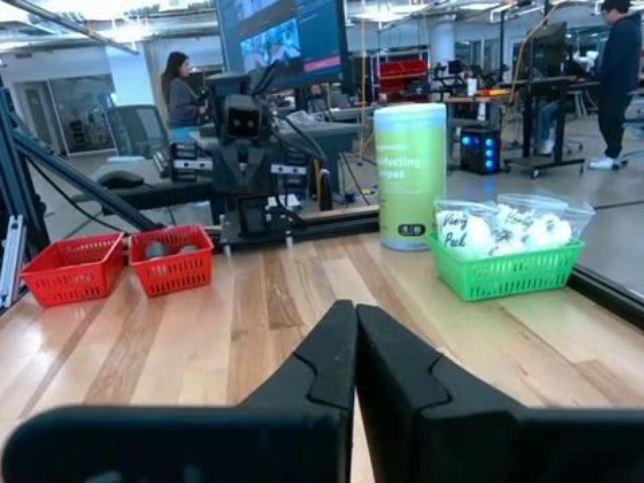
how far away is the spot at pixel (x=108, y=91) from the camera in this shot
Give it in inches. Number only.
158.3
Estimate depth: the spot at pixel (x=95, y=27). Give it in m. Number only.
3.882
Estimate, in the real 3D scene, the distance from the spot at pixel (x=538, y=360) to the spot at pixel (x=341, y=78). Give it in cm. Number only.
79.2
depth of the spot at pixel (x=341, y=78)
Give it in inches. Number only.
39.6
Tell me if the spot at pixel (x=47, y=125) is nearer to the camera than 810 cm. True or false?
True
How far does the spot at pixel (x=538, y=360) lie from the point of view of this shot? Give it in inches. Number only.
15.8
